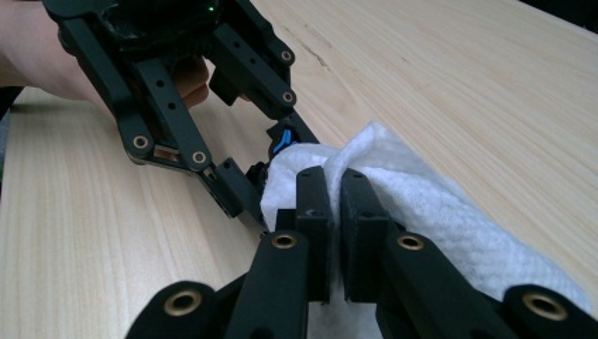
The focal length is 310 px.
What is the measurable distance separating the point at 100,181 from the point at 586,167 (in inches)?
13.45

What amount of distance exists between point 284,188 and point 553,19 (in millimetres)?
487

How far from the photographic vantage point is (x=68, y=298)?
152 mm

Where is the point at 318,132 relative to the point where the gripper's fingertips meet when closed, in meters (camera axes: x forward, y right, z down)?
(0.125, 0.006, -0.035)

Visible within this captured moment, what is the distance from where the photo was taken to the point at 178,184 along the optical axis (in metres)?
0.201

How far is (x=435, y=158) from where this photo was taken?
22.4cm

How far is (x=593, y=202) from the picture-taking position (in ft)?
0.666

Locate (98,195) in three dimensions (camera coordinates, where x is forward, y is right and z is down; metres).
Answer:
(0.193, -0.127, 0.017)

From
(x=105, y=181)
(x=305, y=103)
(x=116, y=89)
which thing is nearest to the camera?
(x=116, y=89)

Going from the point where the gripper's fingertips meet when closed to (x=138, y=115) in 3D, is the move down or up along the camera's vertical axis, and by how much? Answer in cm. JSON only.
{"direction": "up", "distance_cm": 2.8}

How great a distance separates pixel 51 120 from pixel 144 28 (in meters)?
0.173

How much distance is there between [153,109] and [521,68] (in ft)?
1.149

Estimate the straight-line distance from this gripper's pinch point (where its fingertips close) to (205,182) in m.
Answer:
0.054

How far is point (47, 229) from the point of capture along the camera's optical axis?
176 millimetres

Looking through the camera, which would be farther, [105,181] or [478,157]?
[478,157]

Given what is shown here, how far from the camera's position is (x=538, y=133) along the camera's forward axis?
0.809 ft

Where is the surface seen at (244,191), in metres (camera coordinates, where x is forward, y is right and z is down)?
(0.132, -0.023, 0.009)

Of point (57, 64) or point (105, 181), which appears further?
point (105, 181)

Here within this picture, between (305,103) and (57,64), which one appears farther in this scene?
(305,103)

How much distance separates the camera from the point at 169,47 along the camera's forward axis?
0.131 metres

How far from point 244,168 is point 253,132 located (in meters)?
0.037

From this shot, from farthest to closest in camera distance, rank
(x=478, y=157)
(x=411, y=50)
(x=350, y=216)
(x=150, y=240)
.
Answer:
(x=411, y=50)
(x=478, y=157)
(x=150, y=240)
(x=350, y=216)

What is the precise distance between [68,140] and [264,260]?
0.232 metres

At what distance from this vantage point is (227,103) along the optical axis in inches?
7.22

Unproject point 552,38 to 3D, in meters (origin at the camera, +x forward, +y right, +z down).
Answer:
(0.357, 0.297, -0.153)

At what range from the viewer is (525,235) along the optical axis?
185 millimetres

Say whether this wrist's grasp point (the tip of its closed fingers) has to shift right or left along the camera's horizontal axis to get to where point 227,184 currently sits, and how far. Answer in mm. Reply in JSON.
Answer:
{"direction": "left", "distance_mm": 39}
